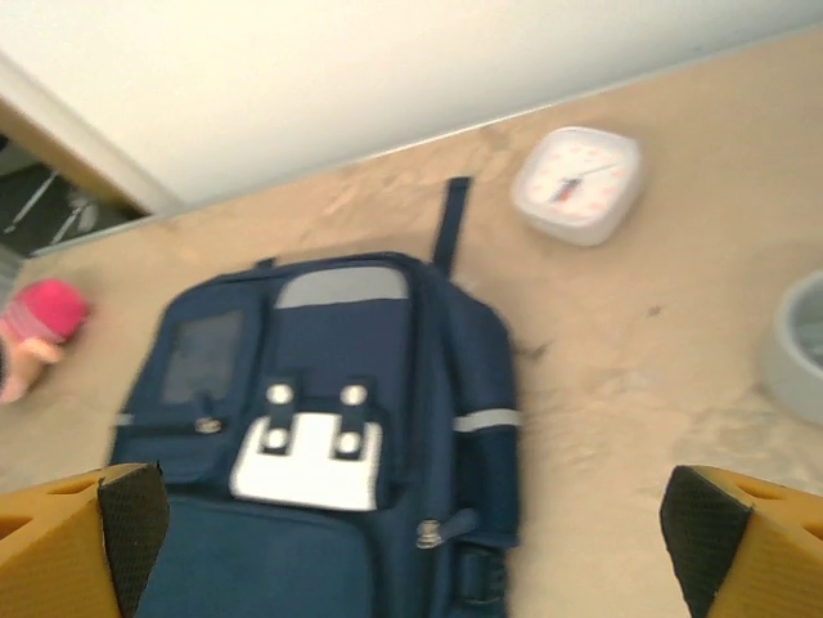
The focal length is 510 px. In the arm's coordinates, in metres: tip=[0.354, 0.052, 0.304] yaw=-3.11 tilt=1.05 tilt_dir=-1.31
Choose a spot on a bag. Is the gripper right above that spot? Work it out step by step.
Bag: pixel (322, 406)
Going straight down, the gripper lands at: (578, 572)
Error right in the picture ≈ -0.158 m
Error up in the picture ≈ 0.107 m
Picture right, in the arm's axes = (cos(yaw), sin(yaw)) = (cos(-3.11), sin(-3.11)) = (-1.000, -0.032)
Picture up, in the arm's axes = (-sin(yaw), cos(yaw)) = (0.032, -1.000)
Move = error right · picture right + error up · picture up = -0.158 · (-1.000, -0.032) + 0.107 · (0.032, -1.000) = (0.161, -0.102) m
Target = tip + move = (0.354, 0.052) + (0.161, -0.102) = (0.515, -0.050) m
Length of the move = √(0.161² + (-0.102)²) = 0.191 m
Lined up (within 0.02 m)? 0.191 ≥ 0.02, so no
